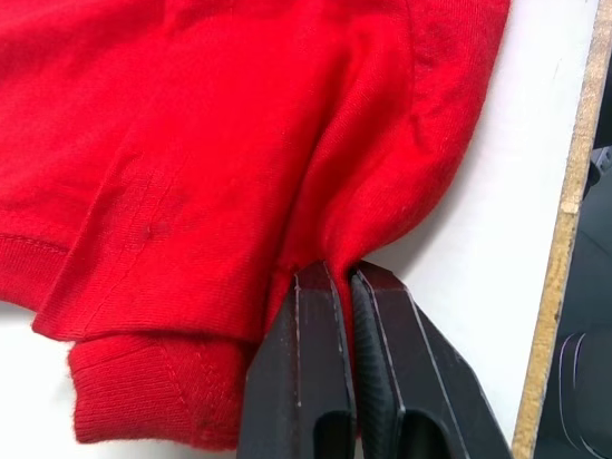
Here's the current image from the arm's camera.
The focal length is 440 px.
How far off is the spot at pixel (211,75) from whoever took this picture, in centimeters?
Approximately 11.9 centimeters.
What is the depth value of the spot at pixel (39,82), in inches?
Approximately 5.2 inches.
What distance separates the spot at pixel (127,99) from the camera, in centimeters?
Approximately 12.2 centimeters.
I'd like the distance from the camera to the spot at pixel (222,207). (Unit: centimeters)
Approximately 9.6 centimeters.
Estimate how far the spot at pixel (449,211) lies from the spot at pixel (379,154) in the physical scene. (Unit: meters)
Approximately 0.023 meters.
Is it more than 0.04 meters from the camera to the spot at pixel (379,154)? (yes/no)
Yes.
